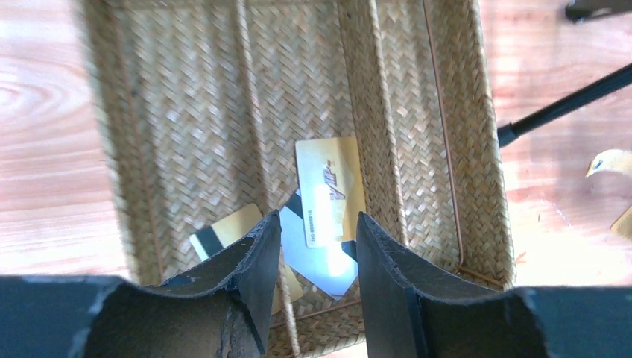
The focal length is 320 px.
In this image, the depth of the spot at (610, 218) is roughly 35.0 centimetres.
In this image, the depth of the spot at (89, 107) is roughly 22.0 centimetres.
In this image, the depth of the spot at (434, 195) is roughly 28.9 centimetres.
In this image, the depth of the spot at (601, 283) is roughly 34.7 centimetres.
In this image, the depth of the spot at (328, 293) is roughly 26.2 centimetres.
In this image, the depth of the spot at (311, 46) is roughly 25.7 centimetres.
